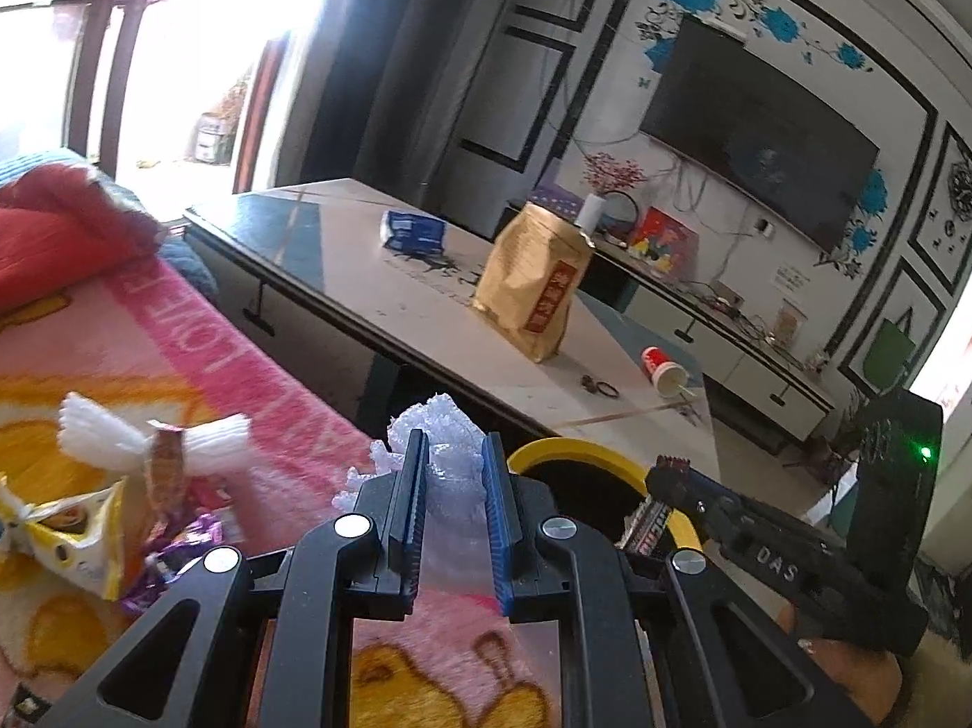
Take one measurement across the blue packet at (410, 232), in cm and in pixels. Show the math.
Physical size: about 15.3 cm
Edge pixels: (381, 229), (443, 237)
Apparent size = sqrt((443 - 381)^2 + (237 - 229)^2) = 63 px
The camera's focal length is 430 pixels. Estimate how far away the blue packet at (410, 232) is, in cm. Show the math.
Distance = focal length * physical size / apparent size = 430 * 15.3 / 63 = 104.4 cm
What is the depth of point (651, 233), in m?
1.995
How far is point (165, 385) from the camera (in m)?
0.279
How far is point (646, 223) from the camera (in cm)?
200.1
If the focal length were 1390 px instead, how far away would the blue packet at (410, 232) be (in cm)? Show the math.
Distance = focal length * physical size / apparent size = 1390 * 15.3 / 63 = 337.6 cm
